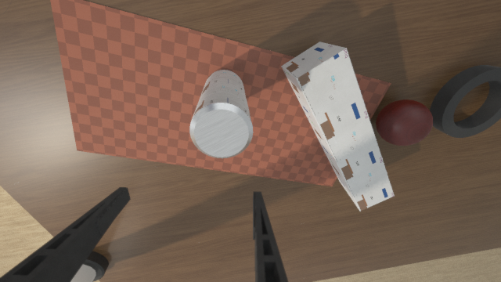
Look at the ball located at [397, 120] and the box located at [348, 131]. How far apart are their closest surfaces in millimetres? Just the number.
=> 23
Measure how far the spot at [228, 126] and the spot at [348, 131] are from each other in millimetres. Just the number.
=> 162
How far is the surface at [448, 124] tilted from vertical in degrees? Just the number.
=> 90
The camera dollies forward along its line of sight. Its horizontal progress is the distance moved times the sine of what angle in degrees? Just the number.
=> 31
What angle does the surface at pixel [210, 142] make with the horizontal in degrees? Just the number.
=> 0
